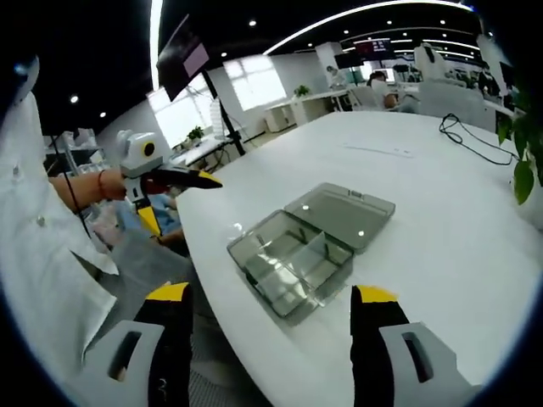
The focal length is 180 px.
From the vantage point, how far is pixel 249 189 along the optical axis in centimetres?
54.4

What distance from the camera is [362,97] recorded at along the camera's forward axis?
1706 mm

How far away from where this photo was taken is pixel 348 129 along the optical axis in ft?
2.348

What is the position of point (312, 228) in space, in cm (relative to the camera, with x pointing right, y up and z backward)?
(6.0, -3.1, -26.1)

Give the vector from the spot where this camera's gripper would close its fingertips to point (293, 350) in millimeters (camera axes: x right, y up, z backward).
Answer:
(22, -105, -33)

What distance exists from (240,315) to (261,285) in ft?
0.241

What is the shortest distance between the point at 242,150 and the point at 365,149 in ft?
2.560

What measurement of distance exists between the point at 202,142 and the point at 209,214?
8.941ft

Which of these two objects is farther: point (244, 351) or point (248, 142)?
point (248, 142)

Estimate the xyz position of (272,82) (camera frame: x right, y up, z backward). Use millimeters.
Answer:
(26, 3966, -4711)

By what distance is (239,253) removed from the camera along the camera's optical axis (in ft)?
0.964

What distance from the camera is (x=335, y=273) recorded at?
0.181 meters

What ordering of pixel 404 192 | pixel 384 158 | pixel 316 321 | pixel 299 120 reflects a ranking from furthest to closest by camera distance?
pixel 299 120
pixel 384 158
pixel 404 192
pixel 316 321

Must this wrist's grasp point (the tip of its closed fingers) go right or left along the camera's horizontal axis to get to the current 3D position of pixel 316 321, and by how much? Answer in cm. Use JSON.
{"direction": "right", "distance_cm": 4.9}

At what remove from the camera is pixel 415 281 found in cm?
16.0

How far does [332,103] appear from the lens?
3764mm

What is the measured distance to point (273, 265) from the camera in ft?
0.911

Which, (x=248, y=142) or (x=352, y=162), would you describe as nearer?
(x=352, y=162)

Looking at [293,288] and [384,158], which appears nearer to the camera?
[293,288]

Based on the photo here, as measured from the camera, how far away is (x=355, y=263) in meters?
0.227

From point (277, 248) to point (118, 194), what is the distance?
0.315 metres

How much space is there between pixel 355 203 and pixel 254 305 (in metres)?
0.236

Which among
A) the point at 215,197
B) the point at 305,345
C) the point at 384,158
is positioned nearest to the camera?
the point at 305,345

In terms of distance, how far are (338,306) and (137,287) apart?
0.938 ft

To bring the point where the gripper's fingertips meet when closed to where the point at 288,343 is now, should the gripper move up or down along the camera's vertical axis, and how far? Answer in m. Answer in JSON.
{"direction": "down", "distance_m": 0.101}

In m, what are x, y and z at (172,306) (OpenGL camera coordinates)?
(-0.075, -0.075, -0.106)

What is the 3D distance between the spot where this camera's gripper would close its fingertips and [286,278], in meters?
0.102
